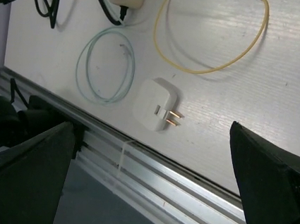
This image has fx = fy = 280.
Estimate depth: the spot at (239, 138). Give it in centimetres. No need to be exact. 13
Camera distance of the spot at (230, 211), in centimetres? No need to be exact. 33
How far off is the white adapter at (156, 105) from whoever took this picture, in centimetres? No need to be exact. 38
Estimate the distance from the camera to the spot at (268, 174). Give it in centimetres. No need to be exact. 9
From the camera's point of view, is the spot at (74, 105) more than 110 centimetres away? No
closest to cam between the spot at (195, 206) and the spot at (283, 190)? spot at (283, 190)
Work out how far the spot at (230, 211) is from the spot at (74, 105). Give it in centimetres. No need to be exact. 34
So how far away from us is the spot at (44, 213) in this picture, in centimetres? No need to be exact. 12
